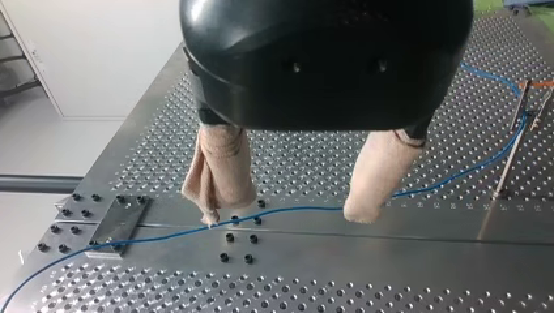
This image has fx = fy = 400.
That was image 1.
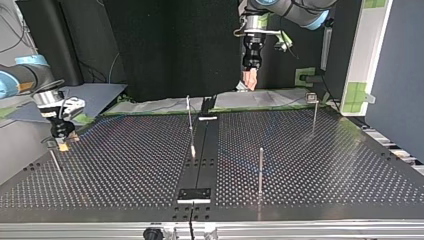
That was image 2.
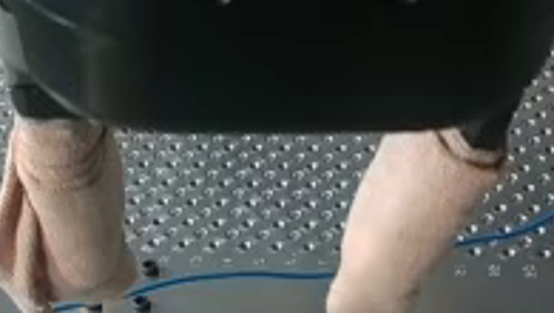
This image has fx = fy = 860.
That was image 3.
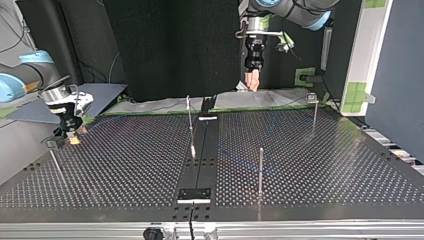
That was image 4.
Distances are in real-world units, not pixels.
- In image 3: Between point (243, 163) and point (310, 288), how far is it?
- I'd say 12.9 centimeters.
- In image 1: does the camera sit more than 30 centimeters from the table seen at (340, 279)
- Yes
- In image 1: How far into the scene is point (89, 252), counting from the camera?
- That's 49.6 centimeters.
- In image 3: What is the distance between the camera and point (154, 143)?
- Somewhere near 63.3 centimeters.
